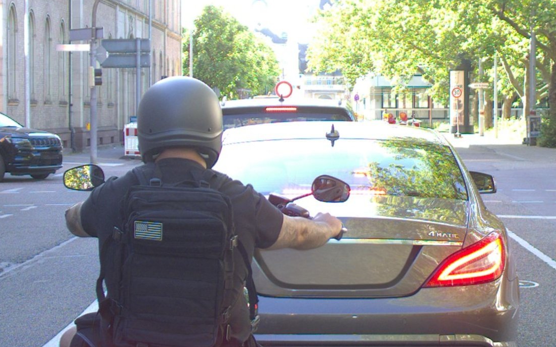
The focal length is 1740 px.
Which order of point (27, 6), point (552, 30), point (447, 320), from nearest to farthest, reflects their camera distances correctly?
point (447, 320)
point (27, 6)
point (552, 30)

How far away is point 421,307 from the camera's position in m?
7.90

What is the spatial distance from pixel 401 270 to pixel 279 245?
9.63ft

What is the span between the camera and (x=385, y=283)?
7.97 metres

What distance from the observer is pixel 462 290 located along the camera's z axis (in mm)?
7982

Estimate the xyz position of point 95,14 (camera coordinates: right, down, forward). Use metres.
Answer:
(-6.38, -5.54, 60.94)

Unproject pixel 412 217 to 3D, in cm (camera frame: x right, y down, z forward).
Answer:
(63, 20, 807)

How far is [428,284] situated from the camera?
26.1 ft

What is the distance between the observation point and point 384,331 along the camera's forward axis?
785 cm

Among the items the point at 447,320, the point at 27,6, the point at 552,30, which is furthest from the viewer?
the point at 552,30

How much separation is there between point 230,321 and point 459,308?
127 inches

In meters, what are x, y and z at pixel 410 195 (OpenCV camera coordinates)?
(0.64, 0.11, 8.39)

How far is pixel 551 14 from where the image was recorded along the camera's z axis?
225ft

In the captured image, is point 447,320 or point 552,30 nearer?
point 447,320

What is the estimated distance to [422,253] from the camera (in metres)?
7.94

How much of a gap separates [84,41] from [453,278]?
53.7 metres

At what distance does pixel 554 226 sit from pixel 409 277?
15326mm

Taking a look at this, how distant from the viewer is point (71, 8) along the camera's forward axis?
2279 inches

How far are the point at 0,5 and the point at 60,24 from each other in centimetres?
691

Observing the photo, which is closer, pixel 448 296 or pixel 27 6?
pixel 448 296

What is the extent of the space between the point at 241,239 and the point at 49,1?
162 feet

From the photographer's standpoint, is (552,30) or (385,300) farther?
(552,30)

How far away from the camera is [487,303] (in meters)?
7.99
